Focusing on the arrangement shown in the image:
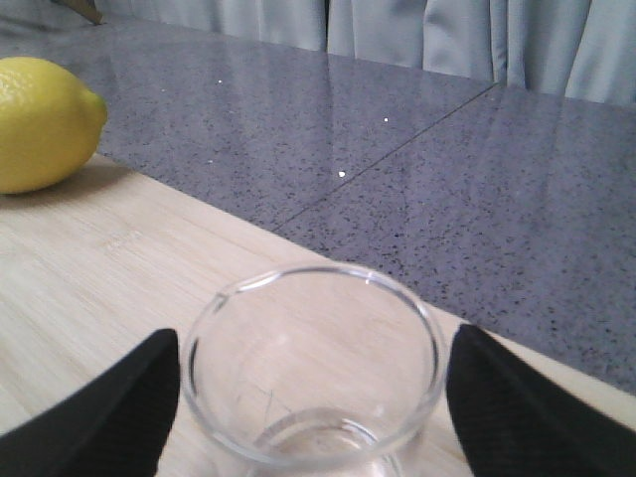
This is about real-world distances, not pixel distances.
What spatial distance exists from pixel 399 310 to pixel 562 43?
1.335ft

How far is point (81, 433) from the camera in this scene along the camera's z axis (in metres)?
0.07

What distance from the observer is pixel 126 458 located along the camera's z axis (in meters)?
0.09

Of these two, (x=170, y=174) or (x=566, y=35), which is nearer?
(x=170, y=174)

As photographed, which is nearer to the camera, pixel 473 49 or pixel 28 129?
pixel 28 129

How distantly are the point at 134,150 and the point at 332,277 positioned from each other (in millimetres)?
289

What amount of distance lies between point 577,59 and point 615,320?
29.7 centimetres

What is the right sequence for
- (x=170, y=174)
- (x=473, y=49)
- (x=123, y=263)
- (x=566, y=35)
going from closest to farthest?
(x=123, y=263), (x=170, y=174), (x=566, y=35), (x=473, y=49)

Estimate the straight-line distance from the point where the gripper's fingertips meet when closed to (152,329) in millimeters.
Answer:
85

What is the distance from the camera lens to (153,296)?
7.49 inches

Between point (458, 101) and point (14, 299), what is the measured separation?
14.00 inches

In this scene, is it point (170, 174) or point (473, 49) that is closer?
point (170, 174)

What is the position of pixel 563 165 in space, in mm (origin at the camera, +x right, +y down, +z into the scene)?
(155, -40, 315)

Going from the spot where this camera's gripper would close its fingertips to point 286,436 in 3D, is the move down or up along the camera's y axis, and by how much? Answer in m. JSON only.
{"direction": "down", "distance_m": 0.022}

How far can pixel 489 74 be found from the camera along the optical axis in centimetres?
45.7

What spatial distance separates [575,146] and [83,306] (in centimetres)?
31.7

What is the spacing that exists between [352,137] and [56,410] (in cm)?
30.7

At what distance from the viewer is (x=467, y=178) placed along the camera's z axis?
11.94 inches

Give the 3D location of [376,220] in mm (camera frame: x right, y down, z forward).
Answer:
(30, -4, 265)

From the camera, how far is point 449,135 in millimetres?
359

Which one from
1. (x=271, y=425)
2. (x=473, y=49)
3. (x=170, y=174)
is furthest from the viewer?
(x=473, y=49)

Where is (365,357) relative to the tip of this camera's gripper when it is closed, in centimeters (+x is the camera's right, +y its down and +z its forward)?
(1.0, 0.1, 0.7)

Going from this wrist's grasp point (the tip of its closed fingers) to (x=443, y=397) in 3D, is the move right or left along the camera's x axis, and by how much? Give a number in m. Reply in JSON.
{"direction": "right", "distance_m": 0.036}

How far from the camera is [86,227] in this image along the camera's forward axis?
232 mm

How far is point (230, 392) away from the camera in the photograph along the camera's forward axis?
0.364 feet

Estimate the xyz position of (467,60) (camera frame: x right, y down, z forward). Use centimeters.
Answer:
(13.8, -15.9, 46.4)

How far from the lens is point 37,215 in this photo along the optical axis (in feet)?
0.79
